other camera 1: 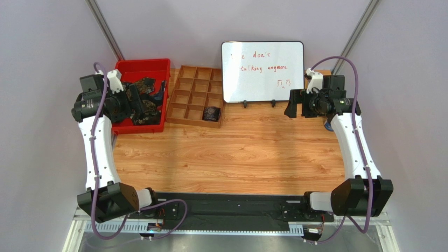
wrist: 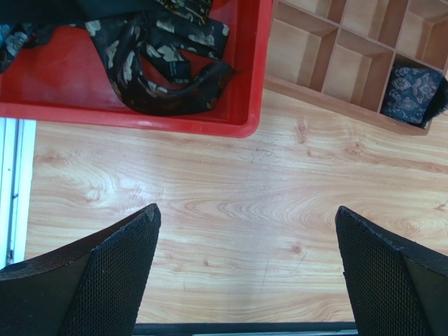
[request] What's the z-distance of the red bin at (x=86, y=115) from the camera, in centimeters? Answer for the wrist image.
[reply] 29.3 centimetres.
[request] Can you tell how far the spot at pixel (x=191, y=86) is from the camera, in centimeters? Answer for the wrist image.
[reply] 33.6 centimetres.
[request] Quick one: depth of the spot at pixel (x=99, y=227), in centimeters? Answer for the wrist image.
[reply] 38.6 centimetres.
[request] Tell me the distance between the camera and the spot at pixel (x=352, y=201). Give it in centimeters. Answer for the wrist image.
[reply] 44.9 centimetres.
